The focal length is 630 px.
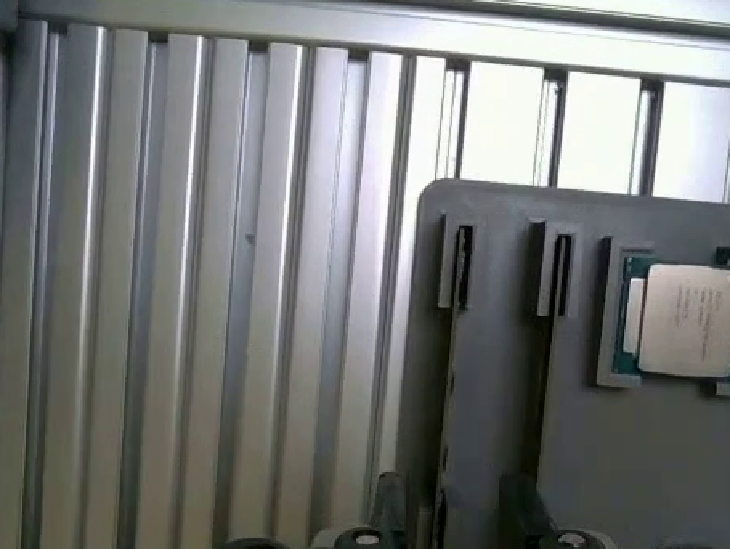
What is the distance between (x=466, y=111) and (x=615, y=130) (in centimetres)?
6.1

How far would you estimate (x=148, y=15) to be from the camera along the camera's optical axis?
26.3cm

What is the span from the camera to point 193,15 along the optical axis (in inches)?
10.33

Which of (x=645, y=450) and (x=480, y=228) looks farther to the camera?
(x=645, y=450)

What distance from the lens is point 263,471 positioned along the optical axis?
26.1 cm

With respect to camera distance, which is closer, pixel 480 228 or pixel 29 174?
pixel 480 228

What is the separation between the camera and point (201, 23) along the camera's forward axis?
262 millimetres

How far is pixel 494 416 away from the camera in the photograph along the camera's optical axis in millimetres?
249

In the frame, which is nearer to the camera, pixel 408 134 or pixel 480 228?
pixel 480 228

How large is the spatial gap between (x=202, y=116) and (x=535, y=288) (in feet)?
0.49

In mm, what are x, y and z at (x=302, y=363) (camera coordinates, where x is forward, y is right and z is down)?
(261, -25, 37)

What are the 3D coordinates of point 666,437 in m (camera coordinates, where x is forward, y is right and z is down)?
(0.246, 0.123, 0.066)

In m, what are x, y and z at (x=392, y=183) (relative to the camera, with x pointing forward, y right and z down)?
(0.260, 0.011, -0.037)

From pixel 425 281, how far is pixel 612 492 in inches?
4.52

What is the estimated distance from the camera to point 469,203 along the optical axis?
25.1 cm

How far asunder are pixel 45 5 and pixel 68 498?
0.20 metres

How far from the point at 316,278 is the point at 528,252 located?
86 mm

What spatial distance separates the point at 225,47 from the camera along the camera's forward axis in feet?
0.86

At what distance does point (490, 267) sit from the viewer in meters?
0.25

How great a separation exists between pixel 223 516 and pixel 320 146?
0.519 feet

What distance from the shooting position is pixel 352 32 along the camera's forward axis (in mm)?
259
